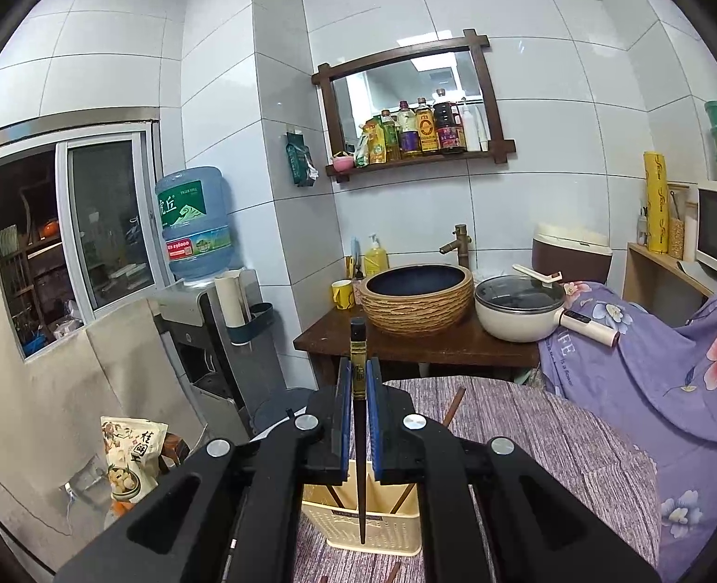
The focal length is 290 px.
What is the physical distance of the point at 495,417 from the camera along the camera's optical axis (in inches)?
18.80

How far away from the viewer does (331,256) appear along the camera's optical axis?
1.217 meters

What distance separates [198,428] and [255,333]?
0.660m

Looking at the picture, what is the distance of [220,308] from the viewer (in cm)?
87.3

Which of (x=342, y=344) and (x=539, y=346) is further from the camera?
(x=342, y=344)

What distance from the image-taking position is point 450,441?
0.066m

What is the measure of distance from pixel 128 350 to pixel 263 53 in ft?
4.035

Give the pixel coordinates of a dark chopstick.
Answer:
(358, 410)

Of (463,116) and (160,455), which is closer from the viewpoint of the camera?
(160,455)

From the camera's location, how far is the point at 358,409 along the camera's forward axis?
4.66 inches

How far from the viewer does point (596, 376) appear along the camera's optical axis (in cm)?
50.7

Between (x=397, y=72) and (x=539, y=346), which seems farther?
(x=397, y=72)

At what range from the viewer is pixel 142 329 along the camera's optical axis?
34.57 inches

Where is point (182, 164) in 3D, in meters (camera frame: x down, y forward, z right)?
(-0.571, 1.017, -0.789)

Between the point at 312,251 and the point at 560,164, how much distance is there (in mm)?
1034

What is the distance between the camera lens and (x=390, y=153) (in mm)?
995

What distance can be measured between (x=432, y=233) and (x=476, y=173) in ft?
1.007

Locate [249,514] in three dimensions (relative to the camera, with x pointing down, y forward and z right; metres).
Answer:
(0.043, 0.040, -0.021)
